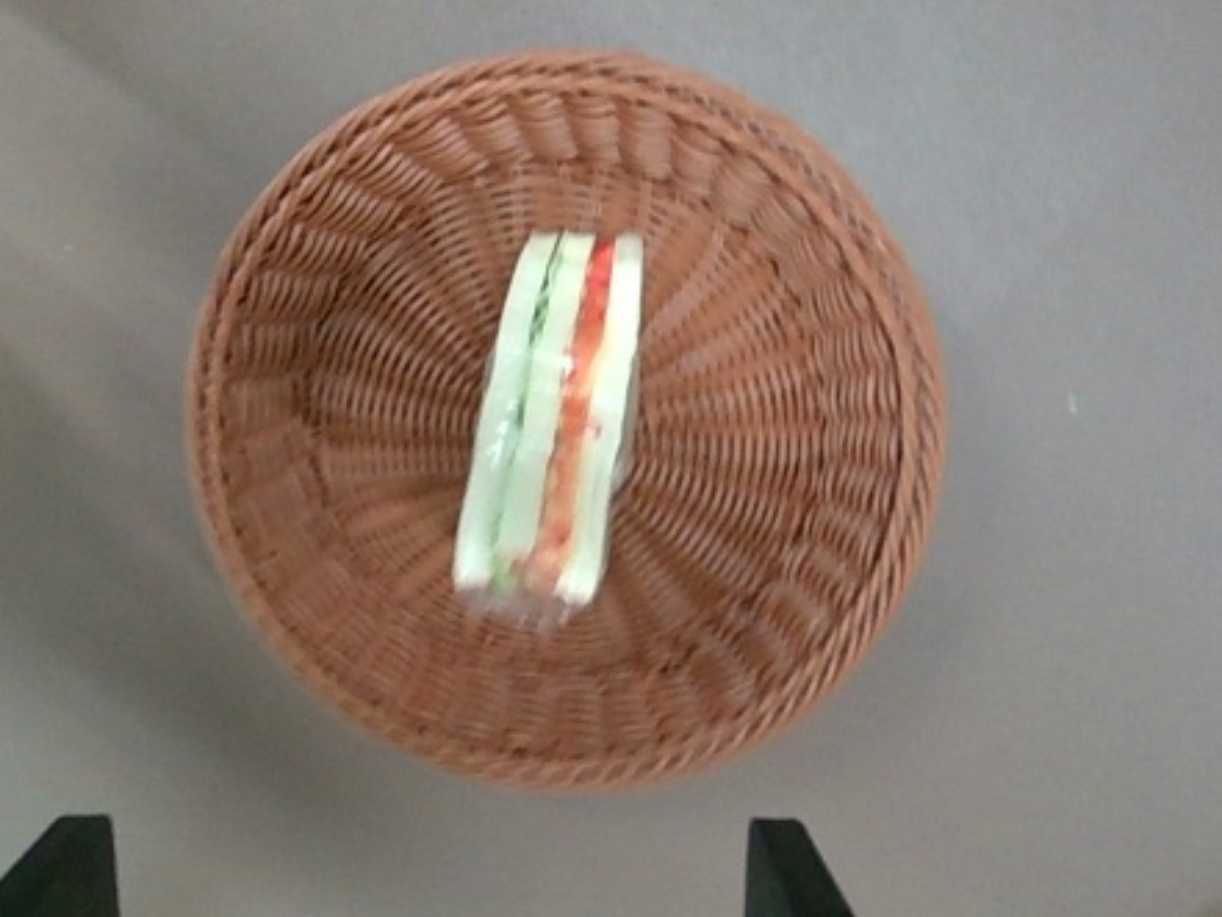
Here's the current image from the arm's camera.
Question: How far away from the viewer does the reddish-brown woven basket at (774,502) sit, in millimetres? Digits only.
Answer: 452

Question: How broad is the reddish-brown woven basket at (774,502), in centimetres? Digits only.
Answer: 29

